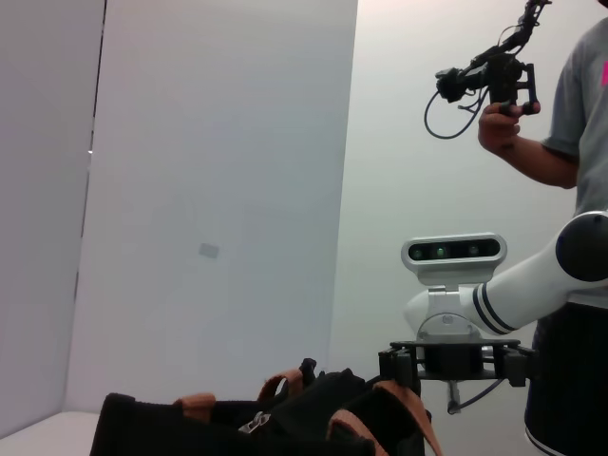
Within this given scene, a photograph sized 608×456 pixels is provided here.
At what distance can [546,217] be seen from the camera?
142.8 cm

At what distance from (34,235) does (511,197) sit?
1.102 m

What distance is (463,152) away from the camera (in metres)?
1.442

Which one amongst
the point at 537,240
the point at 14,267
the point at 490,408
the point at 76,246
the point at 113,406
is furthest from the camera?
the point at 537,240

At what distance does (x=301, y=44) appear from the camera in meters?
0.878

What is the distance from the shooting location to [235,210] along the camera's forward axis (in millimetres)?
876

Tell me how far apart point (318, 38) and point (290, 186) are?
0.228m

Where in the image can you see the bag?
(237,427)

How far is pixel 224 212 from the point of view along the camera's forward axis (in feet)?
2.873

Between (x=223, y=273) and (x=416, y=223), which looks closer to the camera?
(x=223, y=273)

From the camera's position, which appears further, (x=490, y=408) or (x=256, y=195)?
(x=490, y=408)

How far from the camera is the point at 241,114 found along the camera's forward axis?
34.58 inches

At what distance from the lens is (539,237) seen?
1.427 metres

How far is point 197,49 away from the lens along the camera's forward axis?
0.882m

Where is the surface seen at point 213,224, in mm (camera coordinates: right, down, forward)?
(-128, -9, 875)

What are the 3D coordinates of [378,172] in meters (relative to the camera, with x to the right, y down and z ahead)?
(0.205, -0.148, 1.467)

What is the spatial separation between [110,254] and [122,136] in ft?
0.588

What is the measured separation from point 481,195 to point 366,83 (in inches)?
15.96

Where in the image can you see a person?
(570, 142)
